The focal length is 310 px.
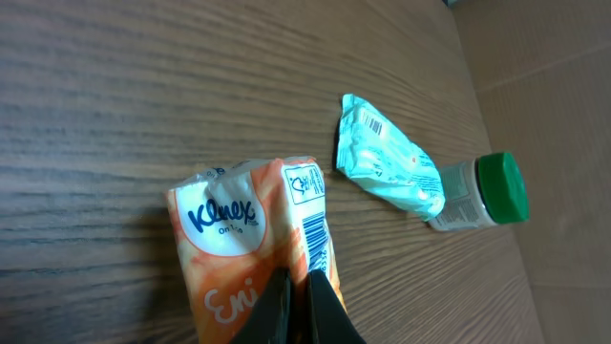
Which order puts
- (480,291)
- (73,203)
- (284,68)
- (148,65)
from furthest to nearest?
1. (480,291)
2. (284,68)
3. (148,65)
4. (73,203)

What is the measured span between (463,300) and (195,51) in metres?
0.358

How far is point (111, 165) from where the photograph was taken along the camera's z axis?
0.129 metres

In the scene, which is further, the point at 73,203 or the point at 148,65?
the point at 148,65

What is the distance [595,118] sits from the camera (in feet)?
1.624

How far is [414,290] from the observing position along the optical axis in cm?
27.3

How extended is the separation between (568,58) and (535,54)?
0.048 meters

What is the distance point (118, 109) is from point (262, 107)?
0.277 ft

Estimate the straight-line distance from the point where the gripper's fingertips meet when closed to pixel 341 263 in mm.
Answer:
126

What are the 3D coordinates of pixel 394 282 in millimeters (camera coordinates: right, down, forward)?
(76, 92, 254)

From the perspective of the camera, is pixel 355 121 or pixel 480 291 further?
pixel 480 291

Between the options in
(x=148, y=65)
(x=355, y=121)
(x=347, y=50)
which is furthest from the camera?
(x=347, y=50)

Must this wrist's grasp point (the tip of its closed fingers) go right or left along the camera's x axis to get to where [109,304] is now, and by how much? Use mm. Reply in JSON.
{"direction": "left", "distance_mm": 73}

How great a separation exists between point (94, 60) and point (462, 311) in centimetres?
38.3

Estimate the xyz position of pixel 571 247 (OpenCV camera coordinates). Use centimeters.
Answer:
(45.1, 13.0, 51.5)

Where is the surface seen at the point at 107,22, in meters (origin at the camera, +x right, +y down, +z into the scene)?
(-0.091, -0.069, 0.143)

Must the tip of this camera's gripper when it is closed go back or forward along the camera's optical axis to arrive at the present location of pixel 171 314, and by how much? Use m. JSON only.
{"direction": "forward", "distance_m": 0.036}

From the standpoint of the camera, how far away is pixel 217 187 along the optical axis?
9.9 centimetres

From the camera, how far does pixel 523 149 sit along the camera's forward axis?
55.5 centimetres

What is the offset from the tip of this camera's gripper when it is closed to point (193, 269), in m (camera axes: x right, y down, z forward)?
(-0.035, -0.003, 0.005)

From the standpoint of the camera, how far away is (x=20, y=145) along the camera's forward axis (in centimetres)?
11.0

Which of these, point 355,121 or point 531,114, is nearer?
point 355,121

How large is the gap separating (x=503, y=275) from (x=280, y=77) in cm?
45.6

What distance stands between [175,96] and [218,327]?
0.113 meters

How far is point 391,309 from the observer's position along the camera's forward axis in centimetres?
24.2

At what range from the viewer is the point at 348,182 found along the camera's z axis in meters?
0.244

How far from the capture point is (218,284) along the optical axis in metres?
0.099
